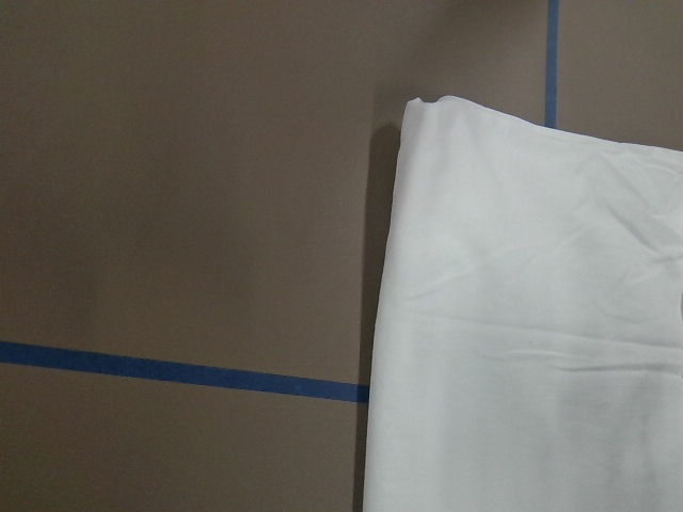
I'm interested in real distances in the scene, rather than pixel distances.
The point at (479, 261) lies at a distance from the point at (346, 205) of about 9 cm.
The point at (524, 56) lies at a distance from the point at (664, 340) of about 23 cm.
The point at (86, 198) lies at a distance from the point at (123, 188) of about 2 cm.
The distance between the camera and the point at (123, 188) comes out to 27 cm.
